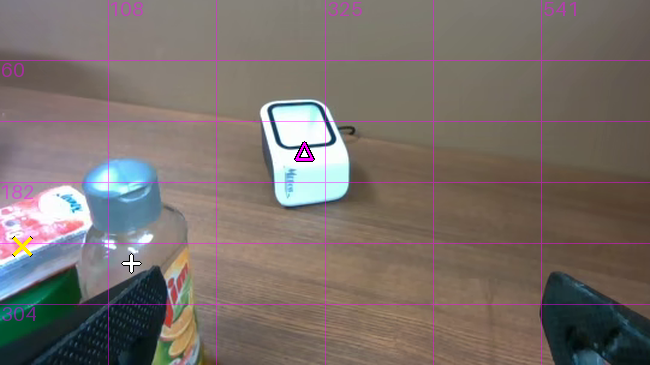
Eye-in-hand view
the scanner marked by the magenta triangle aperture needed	9 cm
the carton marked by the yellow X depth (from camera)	21 cm
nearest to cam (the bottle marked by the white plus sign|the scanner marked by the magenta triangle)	the bottle
